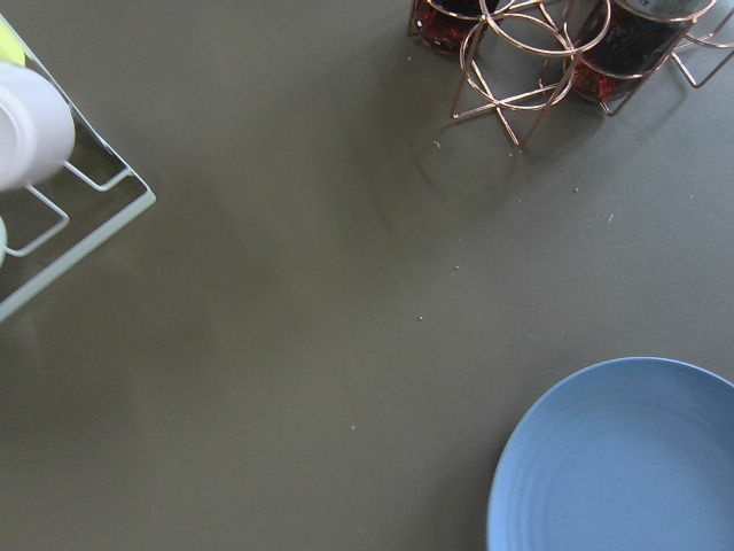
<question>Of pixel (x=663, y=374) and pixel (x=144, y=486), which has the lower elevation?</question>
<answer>It's pixel (x=144, y=486).</answer>
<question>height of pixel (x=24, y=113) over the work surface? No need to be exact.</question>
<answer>Its height is 148 mm.</answer>
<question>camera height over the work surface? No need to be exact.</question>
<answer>The camera is at 375 mm.</answer>
